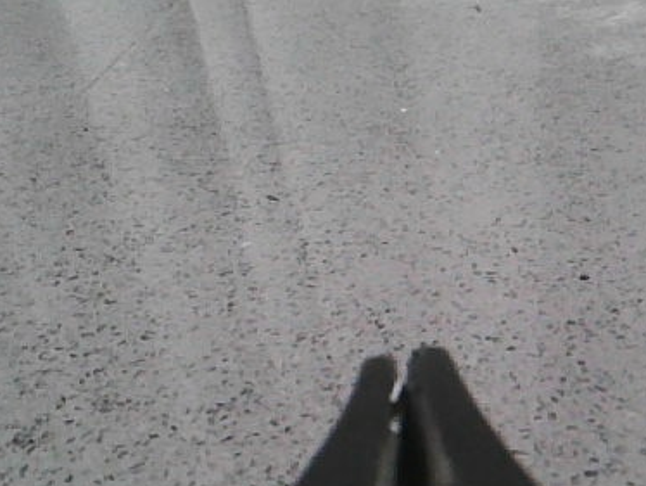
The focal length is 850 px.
the point at x=493, y=441 z-depth	8.9 cm.
d_depth(the point at x=382, y=222, the point at x=6, y=379)	5.5 cm.
the point at x=6, y=177 depth value	37.6 cm.
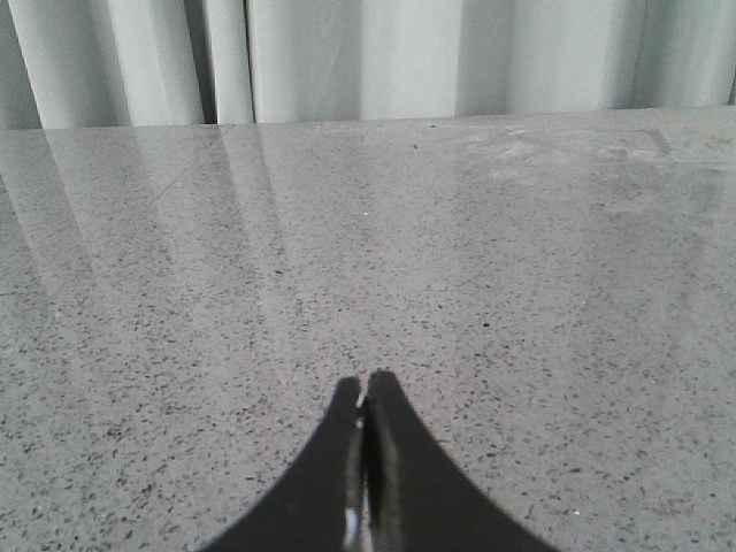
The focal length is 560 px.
the point at x=138, y=518 z-depth	18.9 cm.
d_depth(the point at x=635, y=161, the point at x=719, y=265)	15.8 cm.
the point at x=539, y=247 depth value	34.7 cm.
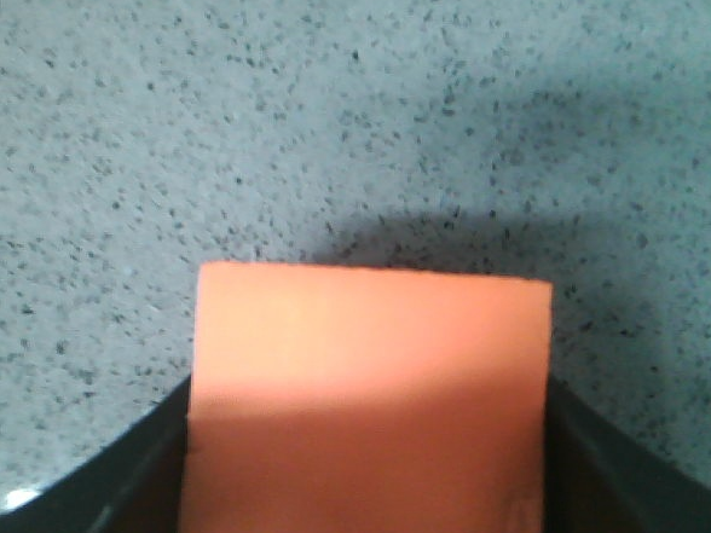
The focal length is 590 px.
the point at x=420, y=30 z-depth	17.3 cm.
the point at x=411, y=32 depth value	17.3 cm.
